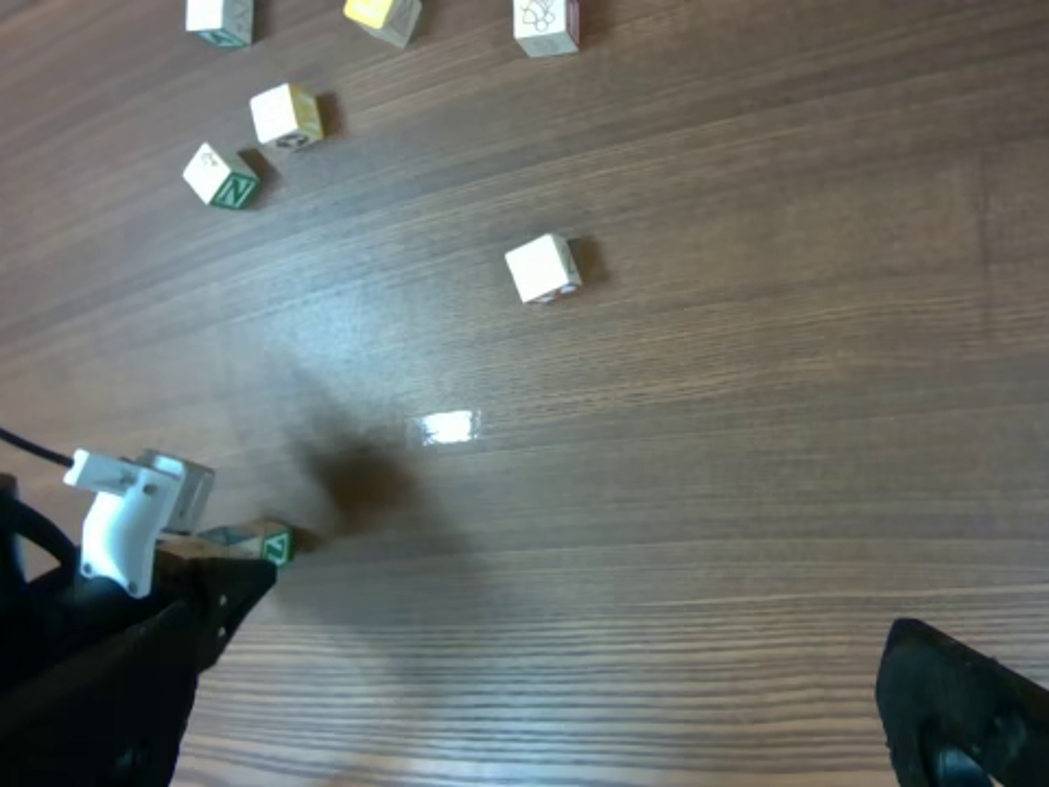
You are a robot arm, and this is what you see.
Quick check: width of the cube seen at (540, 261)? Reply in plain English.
The width of the cube seen at (540, 261) is 3.5 centimeters.
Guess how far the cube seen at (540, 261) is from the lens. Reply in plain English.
The distance from the camera to the cube seen at (540, 261) is 40.4 centimeters.
